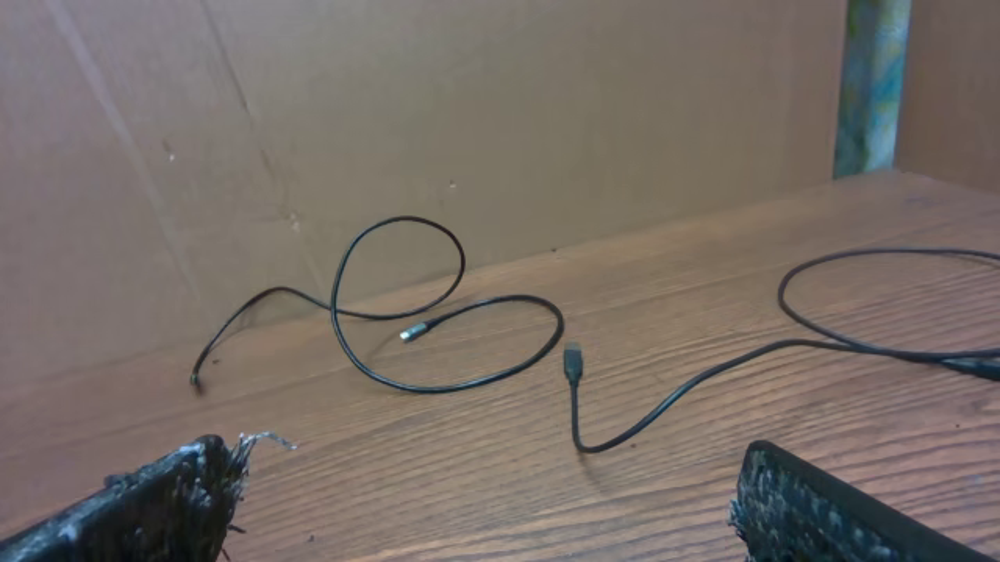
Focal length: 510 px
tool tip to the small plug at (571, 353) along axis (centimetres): 29
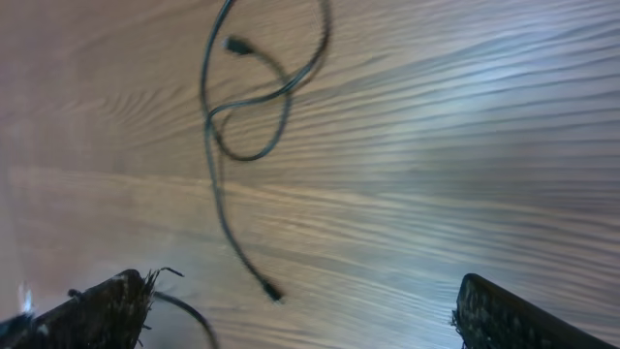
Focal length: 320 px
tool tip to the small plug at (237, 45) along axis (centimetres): 29
